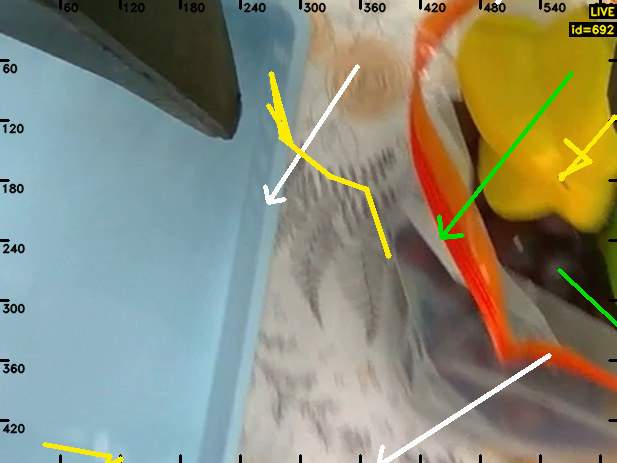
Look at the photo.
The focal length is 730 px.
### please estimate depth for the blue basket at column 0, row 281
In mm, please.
367 mm.

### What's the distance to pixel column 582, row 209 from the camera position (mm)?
186 mm.

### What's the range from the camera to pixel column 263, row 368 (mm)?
395 mm.

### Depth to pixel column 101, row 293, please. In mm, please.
373 mm.

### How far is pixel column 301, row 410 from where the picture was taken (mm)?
405 mm.

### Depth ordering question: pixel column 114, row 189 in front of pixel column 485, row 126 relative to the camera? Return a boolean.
False

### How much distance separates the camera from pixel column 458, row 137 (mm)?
193 mm.

